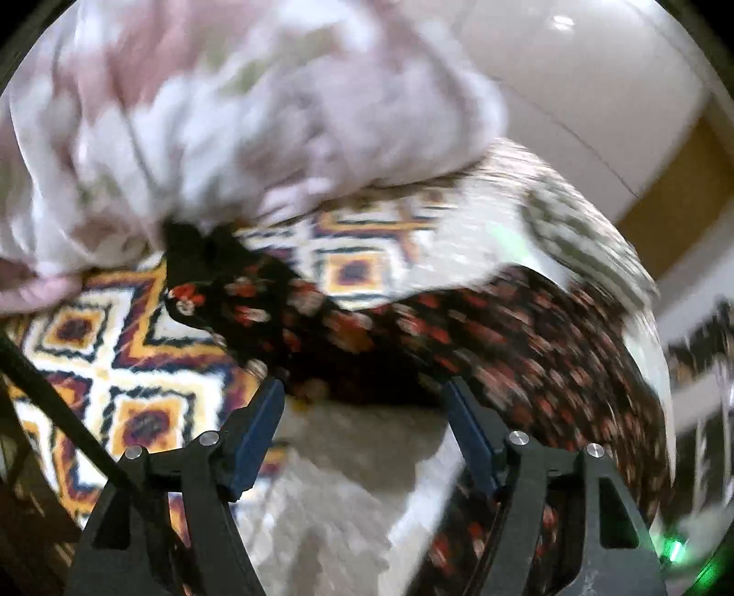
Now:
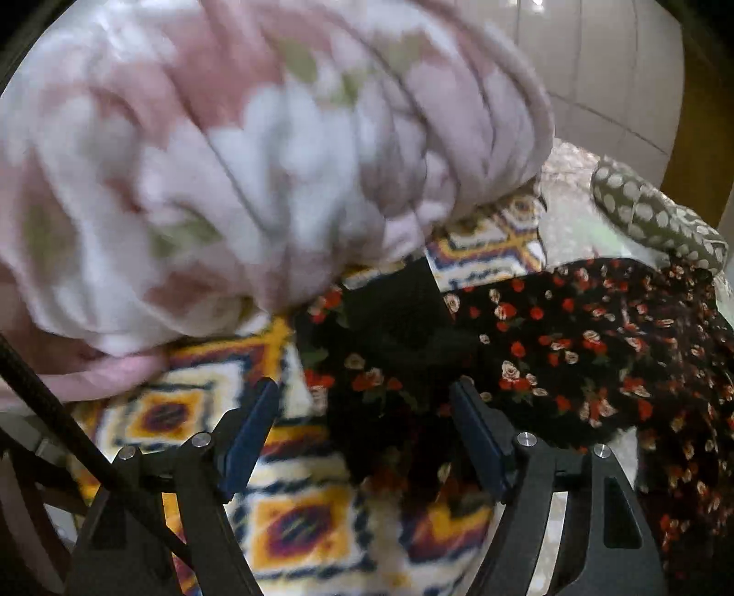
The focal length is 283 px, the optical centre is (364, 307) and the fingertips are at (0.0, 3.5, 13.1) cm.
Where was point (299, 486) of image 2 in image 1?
[151, 393]
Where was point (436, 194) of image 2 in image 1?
[321, 172]
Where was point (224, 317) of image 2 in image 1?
[129, 253]
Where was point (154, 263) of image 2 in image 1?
[78, 208]
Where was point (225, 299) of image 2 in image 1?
[132, 239]
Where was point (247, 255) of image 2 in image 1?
[139, 208]
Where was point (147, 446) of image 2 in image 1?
[58, 353]
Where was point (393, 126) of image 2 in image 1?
[282, 112]
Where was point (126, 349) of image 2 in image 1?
[53, 272]
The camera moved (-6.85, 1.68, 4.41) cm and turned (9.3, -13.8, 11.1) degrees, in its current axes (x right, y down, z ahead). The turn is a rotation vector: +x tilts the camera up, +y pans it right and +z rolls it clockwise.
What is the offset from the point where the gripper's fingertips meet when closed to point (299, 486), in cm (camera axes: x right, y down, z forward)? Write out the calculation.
In image 1: (151, 393)
Lens distortion: too large to triangulate
Depth ≈ 13.8 cm
Right of the camera ≈ -3.8 cm
Down from the camera ≈ 10.5 cm
From the fingertips = (right, down, depth) - fingertips = (-3.8, 10.5, 13.8) - (0.0, 3.5, 13.1) = (-3.8, 7.0, 0.7) cm
Between the fingers? no
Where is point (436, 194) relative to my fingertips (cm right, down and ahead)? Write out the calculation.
In image 1: (321, 172)
Lens distortion: too large to triangulate
Depth ≈ 24.6 cm
Right of the camera ≈ 6.8 cm
Down from the camera ≈ -10.7 cm
From the fingertips = (right, down, depth) - fingertips = (6.8, -10.7, 24.6) - (0.0, 3.5, 13.1) = (6.8, -14.2, 11.5) cm
Between the fingers? no
